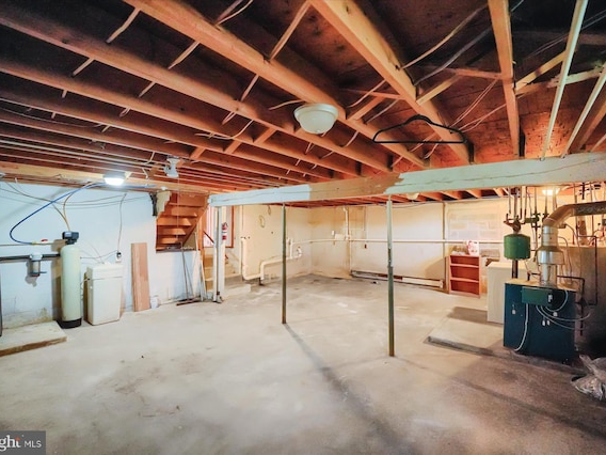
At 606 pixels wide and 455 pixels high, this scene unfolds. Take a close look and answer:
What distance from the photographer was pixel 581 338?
3.12 m

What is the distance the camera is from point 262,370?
2705 mm

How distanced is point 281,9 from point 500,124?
177 cm

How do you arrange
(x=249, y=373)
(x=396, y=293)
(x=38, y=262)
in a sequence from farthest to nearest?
1. (x=396, y=293)
2. (x=38, y=262)
3. (x=249, y=373)

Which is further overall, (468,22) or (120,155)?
(120,155)

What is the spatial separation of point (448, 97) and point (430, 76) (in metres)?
0.45

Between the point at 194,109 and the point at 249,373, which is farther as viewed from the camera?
the point at 249,373

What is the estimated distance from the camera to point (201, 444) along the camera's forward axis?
5.90 feet

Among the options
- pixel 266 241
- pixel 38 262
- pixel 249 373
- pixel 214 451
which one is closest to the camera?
pixel 214 451

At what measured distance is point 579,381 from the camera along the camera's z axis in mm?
2335

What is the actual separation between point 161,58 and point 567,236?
21.0 ft

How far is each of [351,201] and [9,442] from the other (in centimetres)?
637

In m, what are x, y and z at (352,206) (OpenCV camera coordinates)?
(1.32, -0.54, 7.67)

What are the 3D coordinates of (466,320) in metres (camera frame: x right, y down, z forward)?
(2.27, 1.29, 3.98)

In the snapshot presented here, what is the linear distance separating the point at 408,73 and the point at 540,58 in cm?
57

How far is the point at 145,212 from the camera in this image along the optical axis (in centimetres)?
488

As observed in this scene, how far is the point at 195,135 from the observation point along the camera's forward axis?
2.34m

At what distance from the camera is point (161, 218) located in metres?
5.30

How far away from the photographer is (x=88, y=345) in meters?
3.30

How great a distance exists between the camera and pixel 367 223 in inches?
295

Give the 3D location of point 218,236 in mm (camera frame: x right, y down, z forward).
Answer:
(-1496, 163, 5292)

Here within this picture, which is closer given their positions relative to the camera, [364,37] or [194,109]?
[364,37]

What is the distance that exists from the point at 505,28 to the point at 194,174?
11.3ft
